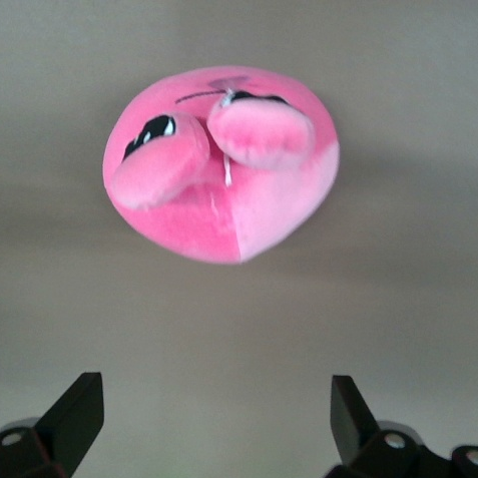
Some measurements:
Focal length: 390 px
How much reach is still needed along the approach axis to get level with the toy at 220,185? Measure in inches. Digits only.
3.4
Please report the left/right offset of the toy at 220,185 from the gripper. Measure in inches.
left by 0.2
